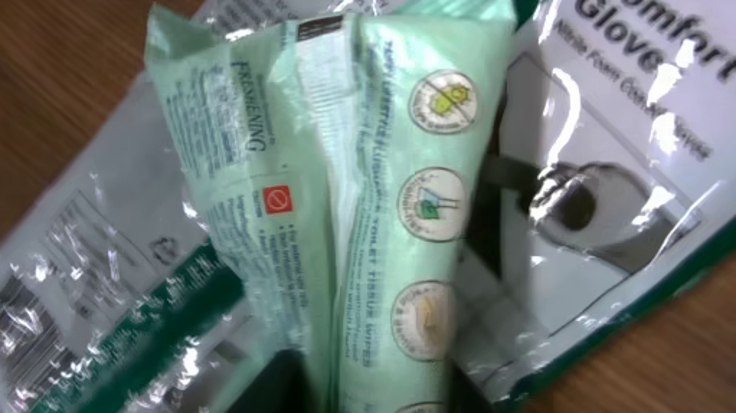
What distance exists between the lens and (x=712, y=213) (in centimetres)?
9.1

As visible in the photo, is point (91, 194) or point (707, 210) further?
point (91, 194)

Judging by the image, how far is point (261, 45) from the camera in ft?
0.307

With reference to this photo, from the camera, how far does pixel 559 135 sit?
0.330 feet

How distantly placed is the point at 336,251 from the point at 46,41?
15.4 centimetres

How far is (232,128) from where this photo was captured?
0.091 m

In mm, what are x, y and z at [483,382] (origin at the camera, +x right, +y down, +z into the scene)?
(26, 39, 104)

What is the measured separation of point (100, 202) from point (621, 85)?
0.140m

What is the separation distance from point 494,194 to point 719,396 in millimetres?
64

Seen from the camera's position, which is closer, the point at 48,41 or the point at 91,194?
the point at 91,194

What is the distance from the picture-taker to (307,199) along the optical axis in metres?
0.089

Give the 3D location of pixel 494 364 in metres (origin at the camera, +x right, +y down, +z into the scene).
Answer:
(0.028, 0.035, 0.103)

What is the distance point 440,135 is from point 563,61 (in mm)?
41

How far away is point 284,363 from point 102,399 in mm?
87

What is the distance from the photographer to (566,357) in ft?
0.330

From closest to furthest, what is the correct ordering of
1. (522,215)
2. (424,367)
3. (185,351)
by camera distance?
(424,367)
(522,215)
(185,351)

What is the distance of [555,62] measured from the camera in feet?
0.334

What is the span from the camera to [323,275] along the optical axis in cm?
9.0

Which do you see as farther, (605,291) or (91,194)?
(91,194)

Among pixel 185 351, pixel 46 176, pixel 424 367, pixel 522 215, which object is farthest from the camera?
pixel 46 176

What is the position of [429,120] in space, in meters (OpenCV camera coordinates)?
(0.011, -0.015, 0.082)

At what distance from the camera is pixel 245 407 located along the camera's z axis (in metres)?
0.068

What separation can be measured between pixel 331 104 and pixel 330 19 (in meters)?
0.017
